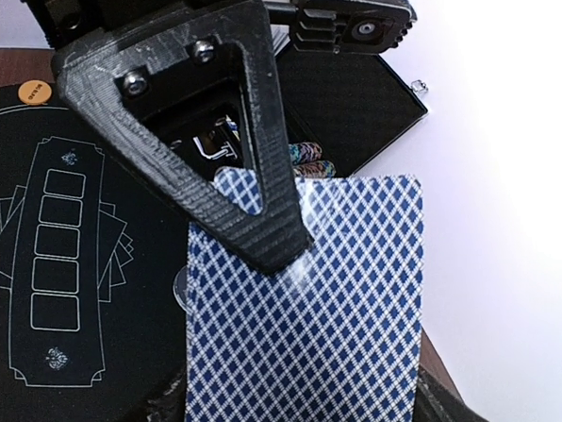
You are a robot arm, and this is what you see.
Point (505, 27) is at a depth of 38 centimetres.
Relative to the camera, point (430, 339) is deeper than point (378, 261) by 46 centimetres.
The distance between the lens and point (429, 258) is 53 centimetres.
